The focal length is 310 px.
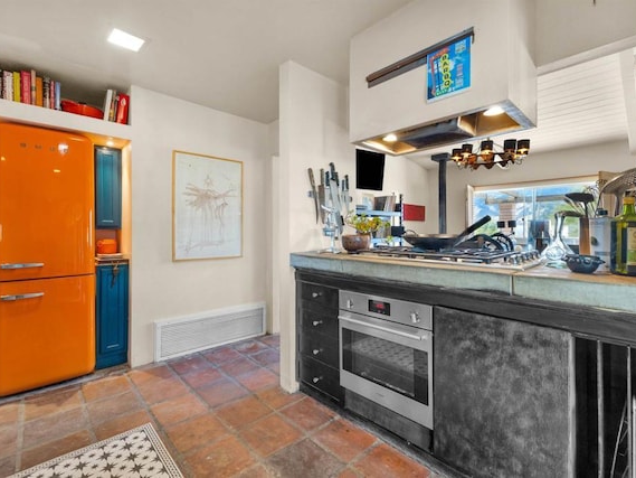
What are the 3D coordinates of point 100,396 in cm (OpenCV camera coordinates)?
(-163, 118, 224)

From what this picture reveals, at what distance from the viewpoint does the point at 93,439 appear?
69.5 inches

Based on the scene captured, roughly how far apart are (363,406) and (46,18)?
3.08m

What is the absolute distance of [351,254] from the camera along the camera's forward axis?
2075mm

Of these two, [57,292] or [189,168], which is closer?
[57,292]

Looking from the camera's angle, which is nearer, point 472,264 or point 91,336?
point 472,264

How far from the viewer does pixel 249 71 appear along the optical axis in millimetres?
2511

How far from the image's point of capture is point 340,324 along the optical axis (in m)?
1.96

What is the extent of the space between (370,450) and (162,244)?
246 centimetres

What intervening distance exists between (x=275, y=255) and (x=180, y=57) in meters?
2.16

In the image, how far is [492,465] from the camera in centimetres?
132

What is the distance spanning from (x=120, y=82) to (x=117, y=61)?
38 centimetres

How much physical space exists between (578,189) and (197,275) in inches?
234

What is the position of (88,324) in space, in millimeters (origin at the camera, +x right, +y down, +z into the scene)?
(-1951, 724, 2547)

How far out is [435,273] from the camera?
1.50 m

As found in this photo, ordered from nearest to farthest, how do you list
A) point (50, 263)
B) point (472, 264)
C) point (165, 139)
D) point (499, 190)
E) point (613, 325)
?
point (613, 325), point (472, 264), point (50, 263), point (165, 139), point (499, 190)

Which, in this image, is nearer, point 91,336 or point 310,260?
point 310,260

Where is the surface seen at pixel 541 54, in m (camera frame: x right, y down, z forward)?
(1.24, -1.03, 1.73)

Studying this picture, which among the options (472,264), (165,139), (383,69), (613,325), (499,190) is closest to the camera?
(613,325)

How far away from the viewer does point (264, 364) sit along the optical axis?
2.83 metres

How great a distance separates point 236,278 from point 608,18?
3417 mm

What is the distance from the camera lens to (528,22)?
5.38ft

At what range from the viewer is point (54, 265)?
236cm
